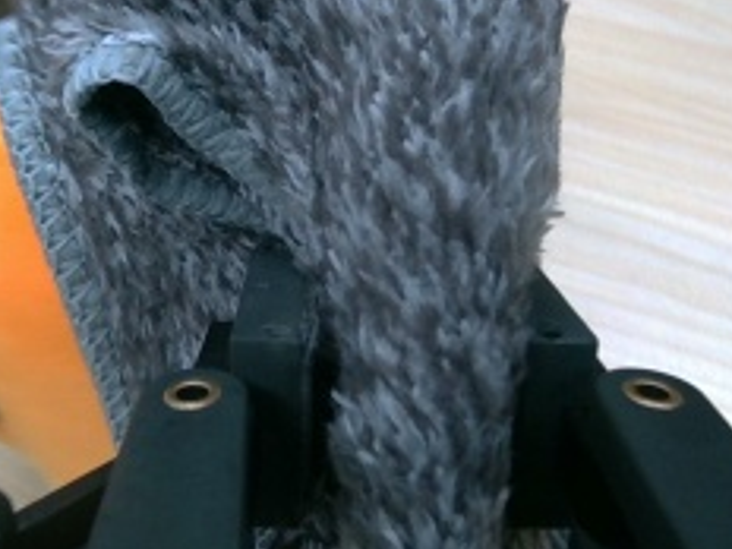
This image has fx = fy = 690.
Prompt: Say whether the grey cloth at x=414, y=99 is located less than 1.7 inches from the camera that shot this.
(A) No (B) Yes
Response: A

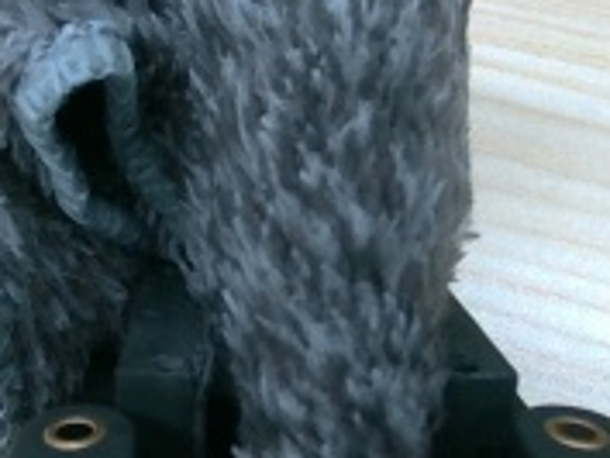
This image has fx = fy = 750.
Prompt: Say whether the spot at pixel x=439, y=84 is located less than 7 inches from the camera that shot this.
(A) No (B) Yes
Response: B

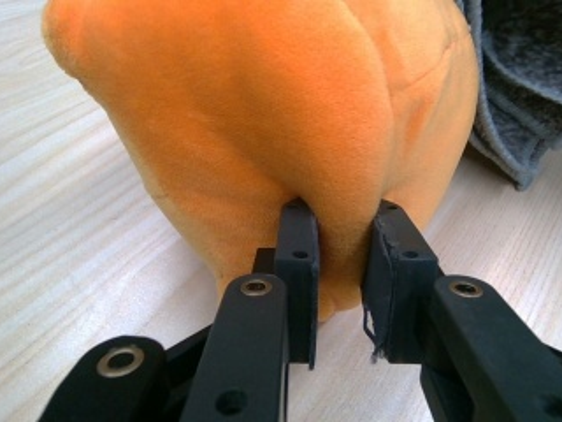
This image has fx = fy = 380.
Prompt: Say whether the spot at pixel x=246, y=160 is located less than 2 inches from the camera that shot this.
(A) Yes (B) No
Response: B

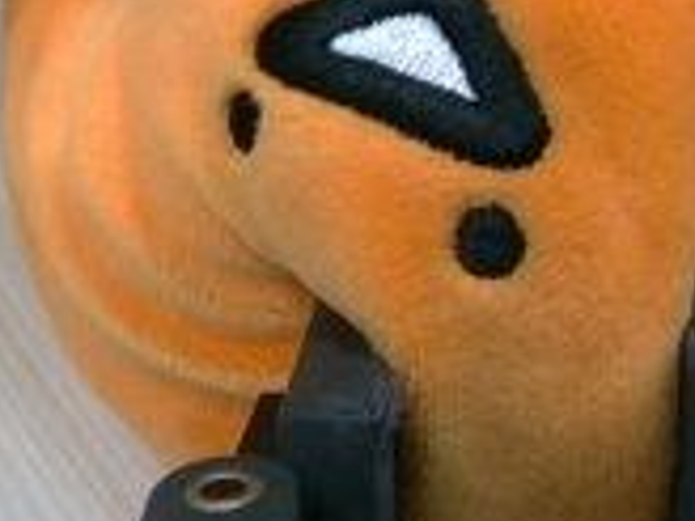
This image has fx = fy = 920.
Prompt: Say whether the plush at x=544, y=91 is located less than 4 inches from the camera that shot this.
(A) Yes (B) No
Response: A

